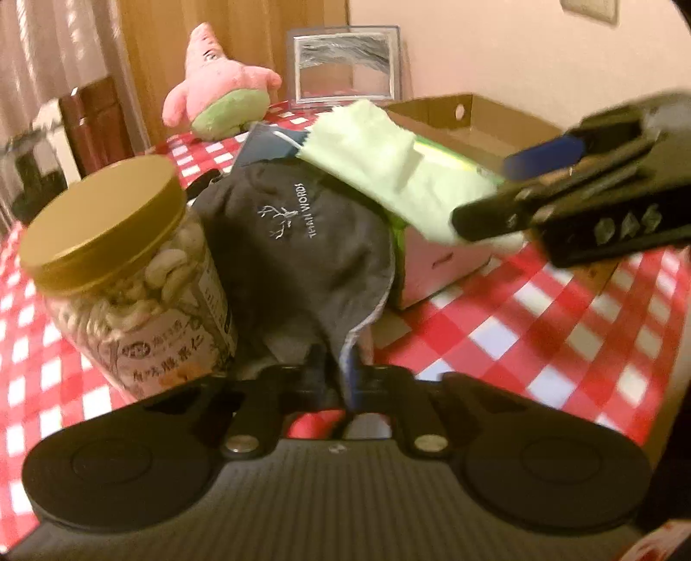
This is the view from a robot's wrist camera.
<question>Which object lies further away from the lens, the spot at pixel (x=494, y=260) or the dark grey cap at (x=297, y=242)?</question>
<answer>the spot at pixel (x=494, y=260)</answer>
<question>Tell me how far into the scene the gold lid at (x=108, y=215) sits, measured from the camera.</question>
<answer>106 millimetres</answer>
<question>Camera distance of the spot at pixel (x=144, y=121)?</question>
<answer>514 millimetres</answer>
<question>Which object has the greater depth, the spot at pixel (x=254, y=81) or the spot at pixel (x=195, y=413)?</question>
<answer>the spot at pixel (x=254, y=81)</answer>
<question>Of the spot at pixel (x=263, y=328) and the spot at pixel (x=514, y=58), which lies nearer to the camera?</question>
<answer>the spot at pixel (x=263, y=328)</answer>
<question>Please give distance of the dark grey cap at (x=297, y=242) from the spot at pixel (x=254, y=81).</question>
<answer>456 millimetres</answer>
